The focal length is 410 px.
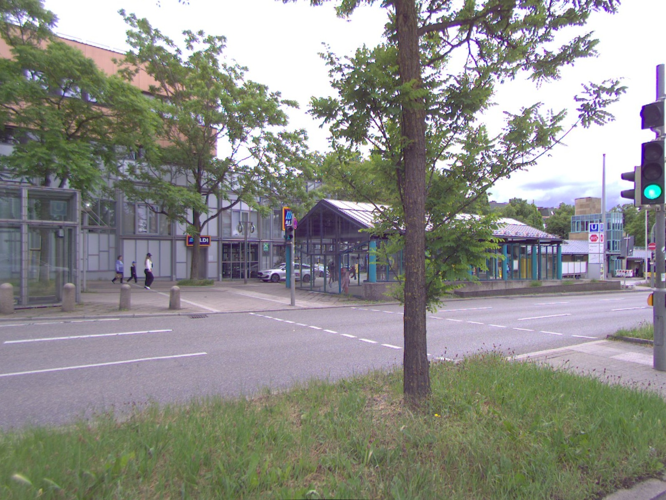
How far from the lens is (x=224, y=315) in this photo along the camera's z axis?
462 inches

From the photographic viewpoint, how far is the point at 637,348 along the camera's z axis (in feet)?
23.7

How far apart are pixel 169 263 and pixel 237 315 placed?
1850 cm

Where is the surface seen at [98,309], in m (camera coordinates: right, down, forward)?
(-6.92, 1.68, 12.01)

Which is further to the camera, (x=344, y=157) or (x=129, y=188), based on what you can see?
(x=129, y=188)

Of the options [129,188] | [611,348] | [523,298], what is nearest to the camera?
[611,348]

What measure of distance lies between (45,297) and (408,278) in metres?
15.6

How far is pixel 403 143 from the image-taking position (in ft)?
10.6

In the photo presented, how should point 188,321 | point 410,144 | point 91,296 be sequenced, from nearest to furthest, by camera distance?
point 410,144, point 188,321, point 91,296

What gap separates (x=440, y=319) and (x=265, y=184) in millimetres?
16193

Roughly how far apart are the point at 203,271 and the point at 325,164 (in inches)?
1107

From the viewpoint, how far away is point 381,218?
3.70 m

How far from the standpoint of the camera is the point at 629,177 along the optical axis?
6166mm

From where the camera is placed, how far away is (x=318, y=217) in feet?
67.2

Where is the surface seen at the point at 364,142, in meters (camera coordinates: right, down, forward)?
(0.27, -0.89, 3.56)

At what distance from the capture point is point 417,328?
9298 mm

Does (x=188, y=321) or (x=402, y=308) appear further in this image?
(x=188, y=321)

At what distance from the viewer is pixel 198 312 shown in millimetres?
12754

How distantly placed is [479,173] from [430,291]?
3.93ft

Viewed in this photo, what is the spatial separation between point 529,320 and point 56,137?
1623cm

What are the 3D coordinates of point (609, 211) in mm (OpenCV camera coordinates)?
(38994, -5190, 58127)

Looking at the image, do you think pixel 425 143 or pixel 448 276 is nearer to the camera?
pixel 448 276

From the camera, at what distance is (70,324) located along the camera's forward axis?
32.5 ft
